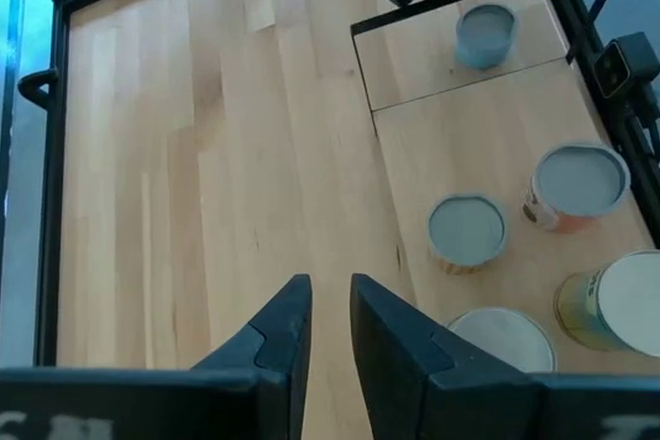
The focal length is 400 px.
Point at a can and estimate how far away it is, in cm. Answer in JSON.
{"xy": [580, 181], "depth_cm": 31.8}
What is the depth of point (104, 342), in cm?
53.4
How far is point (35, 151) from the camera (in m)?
1.945
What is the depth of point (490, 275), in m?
0.373
